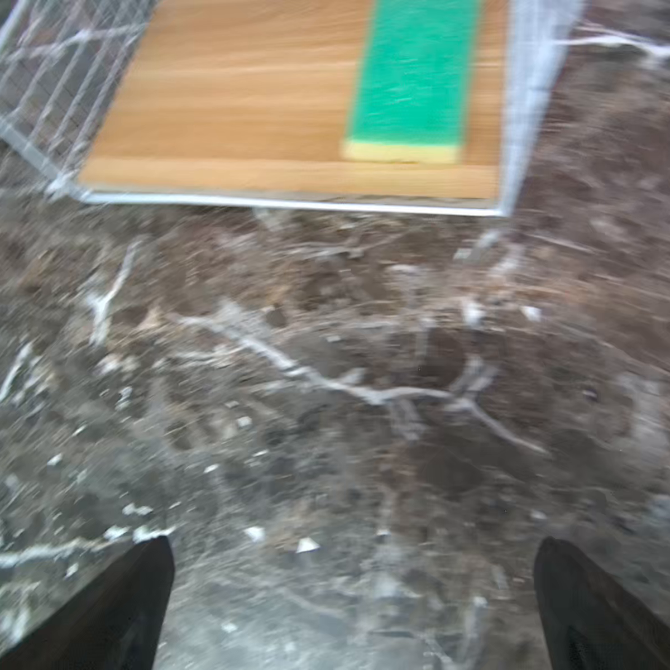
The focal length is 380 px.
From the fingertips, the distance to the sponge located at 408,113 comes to 21.9 cm.
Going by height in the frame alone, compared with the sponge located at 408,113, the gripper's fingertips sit lower.
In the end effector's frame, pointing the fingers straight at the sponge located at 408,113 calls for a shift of 3.7 cm right and 10.3 cm up.
